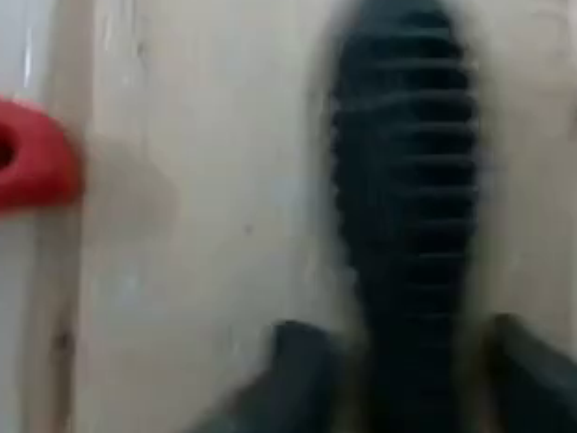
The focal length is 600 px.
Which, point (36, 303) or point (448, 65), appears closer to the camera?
point (448, 65)

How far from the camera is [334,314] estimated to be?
0.316 feet

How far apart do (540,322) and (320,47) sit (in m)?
0.06

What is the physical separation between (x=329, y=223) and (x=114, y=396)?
48 millimetres

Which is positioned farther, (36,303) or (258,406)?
(36,303)

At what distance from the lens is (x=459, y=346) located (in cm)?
8.8

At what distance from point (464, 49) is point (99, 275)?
6.9 centimetres

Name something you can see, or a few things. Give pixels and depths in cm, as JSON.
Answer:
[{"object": "black ribbed screwdriver handle", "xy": [407, 223], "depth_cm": 8.4}, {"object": "black-handled screwdriver", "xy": [405, 186], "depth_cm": 8.3}]

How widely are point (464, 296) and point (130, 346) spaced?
0.178ft

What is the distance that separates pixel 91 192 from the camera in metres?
0.11

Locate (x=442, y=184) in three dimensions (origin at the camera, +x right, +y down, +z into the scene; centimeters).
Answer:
(2.2, -0.4, 8.4)

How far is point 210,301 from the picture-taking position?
9.9 centimetres

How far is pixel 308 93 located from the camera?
99 mm

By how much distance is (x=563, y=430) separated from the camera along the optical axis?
7.1cm

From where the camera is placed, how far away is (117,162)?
4.05 inches

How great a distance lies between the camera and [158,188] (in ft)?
0.33

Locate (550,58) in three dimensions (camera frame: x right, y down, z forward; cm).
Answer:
(4.3, -2.6, 9.6)
